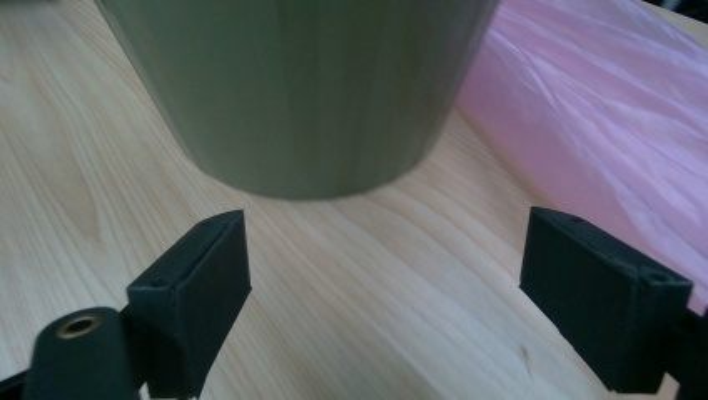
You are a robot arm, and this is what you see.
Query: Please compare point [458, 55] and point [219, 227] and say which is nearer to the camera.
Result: point [219, 227]
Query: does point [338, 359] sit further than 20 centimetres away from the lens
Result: no
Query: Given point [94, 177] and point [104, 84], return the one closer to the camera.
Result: point [94, 177]
